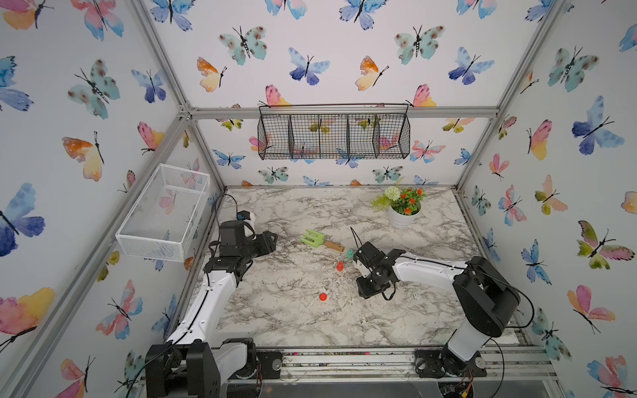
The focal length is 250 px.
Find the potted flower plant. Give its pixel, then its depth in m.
(402, 205), 0.993 m
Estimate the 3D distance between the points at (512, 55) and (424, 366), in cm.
102.3
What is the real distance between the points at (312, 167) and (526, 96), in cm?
85.9
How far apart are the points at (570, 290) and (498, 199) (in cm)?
39.8
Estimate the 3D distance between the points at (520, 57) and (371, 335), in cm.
103.7
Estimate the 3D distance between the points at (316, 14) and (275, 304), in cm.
93.6
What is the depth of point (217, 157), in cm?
113.4
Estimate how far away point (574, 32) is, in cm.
74.6
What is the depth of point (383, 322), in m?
0.838
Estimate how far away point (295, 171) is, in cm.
120.8
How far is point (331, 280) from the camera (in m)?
0.925
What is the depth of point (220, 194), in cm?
126.5
